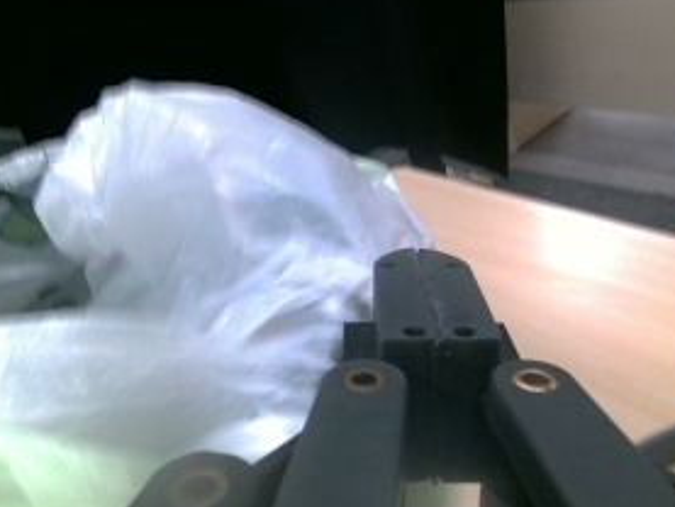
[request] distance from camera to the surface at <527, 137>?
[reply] Approx. 2.08 m.
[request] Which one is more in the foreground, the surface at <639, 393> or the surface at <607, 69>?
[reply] The surface at <639, 393>.
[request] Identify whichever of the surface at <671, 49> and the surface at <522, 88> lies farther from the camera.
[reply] The surface at <522, 88>.
